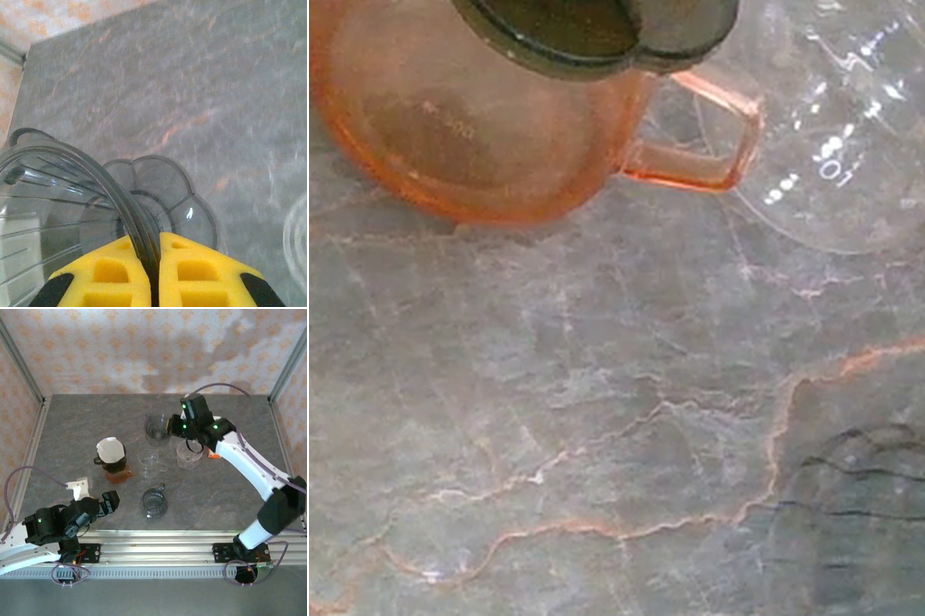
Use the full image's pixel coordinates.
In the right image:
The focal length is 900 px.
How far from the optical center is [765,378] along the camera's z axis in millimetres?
305

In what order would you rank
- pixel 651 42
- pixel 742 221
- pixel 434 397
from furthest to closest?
pixel 742 221, pixel 434 397, pixel 651 42

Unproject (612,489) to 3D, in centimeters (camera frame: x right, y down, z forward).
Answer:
(-0.1, 5.4, 26.8)

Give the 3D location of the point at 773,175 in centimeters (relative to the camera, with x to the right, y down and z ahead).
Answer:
(5.5, -4.7, 31.6)

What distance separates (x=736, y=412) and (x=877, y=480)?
0.180ft

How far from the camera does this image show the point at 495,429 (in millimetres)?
258

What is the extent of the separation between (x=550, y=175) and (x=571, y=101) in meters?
0.028

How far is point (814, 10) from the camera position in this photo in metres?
0.322

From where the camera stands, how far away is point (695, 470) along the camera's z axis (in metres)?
0.282

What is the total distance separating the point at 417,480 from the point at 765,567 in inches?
4.37

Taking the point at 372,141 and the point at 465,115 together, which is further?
the point at 465,115

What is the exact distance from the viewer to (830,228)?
321 millimetres

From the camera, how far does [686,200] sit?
1.033 feet

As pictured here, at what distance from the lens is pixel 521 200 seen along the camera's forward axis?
27.9 centimetres

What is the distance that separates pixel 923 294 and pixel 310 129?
0.233 m

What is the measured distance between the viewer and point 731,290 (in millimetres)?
311

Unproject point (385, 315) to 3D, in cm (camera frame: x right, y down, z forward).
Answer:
(-6.5, 0.2, 25.5)

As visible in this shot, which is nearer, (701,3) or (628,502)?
(701,3)

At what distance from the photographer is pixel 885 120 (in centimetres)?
29.6

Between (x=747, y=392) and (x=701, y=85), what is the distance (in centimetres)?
10.9

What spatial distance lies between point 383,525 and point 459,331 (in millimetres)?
59

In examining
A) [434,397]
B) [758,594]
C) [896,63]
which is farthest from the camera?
[896,63]
